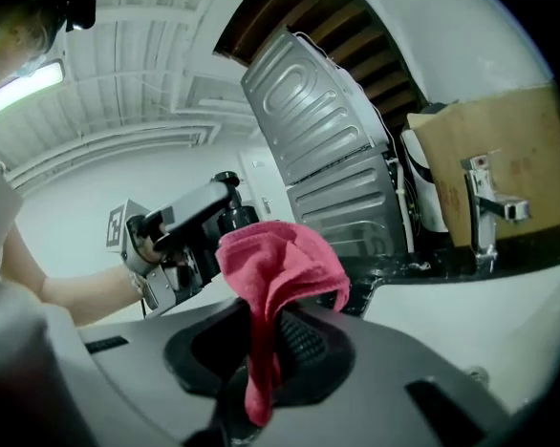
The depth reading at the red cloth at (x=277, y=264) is 10.3 centimeters.
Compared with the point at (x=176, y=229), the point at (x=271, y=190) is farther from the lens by 252.8 centimeters.
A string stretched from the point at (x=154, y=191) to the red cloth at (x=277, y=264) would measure 209.6 centimeters.
